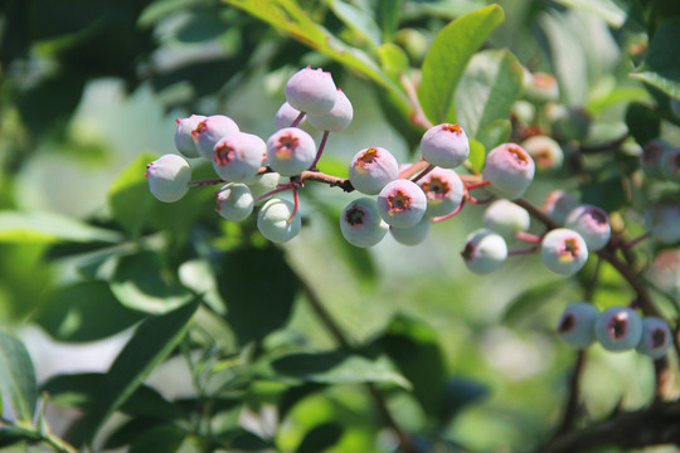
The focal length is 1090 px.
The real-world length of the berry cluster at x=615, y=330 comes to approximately 1 inch.
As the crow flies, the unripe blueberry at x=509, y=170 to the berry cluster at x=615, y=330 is 2 inches.
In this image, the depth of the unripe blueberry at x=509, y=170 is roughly 9 inches.
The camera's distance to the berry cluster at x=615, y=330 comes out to 10 inches.
